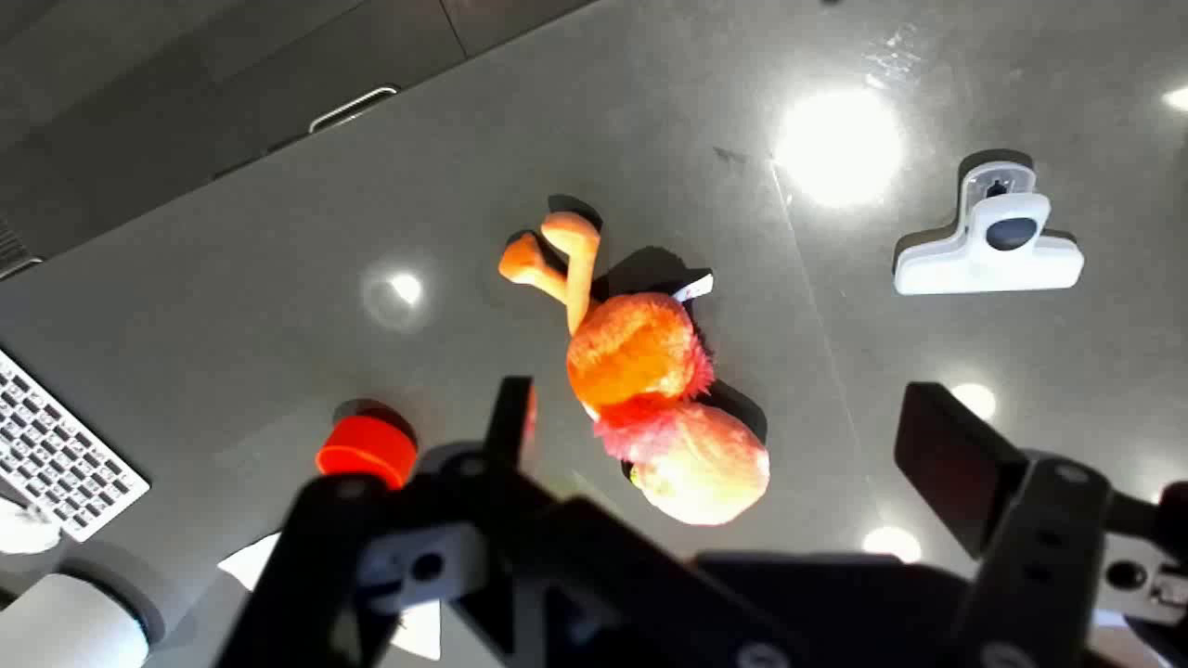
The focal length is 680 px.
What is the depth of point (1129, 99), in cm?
32.0
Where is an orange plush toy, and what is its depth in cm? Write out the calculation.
Position in the image: (637, 360)
Edges: (548, 216), (729, 520)
Size in pixels = √((729 - 548)² + (520 - 216)²) = 354 px
True size ≈ 21.7 cm
Depth = focal length × true size / size in pixels = 680 × 21.7 / 354 = 41.7 cm
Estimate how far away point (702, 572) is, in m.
0.091
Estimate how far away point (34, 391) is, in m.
0.612
